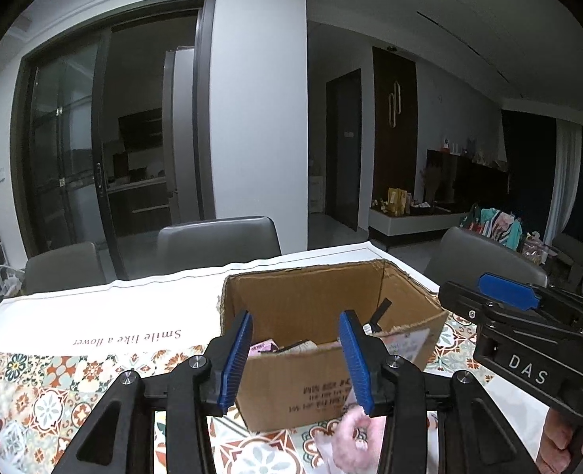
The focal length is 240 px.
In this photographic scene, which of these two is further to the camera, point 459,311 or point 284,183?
point 284,183

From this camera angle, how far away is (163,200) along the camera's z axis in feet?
9.65

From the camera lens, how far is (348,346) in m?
0.10

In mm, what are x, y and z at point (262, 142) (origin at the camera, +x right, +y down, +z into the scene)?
(-172, -550, 1340)

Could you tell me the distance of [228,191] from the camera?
4.524 feet

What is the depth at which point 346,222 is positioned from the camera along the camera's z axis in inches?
128.81

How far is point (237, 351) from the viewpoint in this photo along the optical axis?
8.8 centimetres

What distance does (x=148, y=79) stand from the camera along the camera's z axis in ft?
7.82

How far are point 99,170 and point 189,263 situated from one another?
1.13 m

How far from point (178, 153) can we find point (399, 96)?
232.0cm

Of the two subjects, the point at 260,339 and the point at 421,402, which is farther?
the point at 260,339

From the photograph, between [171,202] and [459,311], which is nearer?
[459,311]

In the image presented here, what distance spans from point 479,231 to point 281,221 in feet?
4.08

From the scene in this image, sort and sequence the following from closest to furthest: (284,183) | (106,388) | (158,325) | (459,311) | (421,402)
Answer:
(421,402)
(459,311)
(106,388)
(158,325)
(284,183)

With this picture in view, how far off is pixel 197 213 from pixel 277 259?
0.98m

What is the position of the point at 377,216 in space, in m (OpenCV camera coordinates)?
(0.919, -0.229, 2.494)

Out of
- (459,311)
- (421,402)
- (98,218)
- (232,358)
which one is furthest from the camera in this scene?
(98,218)

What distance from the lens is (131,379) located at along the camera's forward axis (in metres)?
0.06

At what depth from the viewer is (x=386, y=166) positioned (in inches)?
98.30

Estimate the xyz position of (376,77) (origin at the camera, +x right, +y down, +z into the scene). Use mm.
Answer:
(907, -1750, 2121)

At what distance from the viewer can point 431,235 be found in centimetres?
265.8

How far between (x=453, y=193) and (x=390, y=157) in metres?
1.18

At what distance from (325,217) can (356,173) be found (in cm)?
94.4
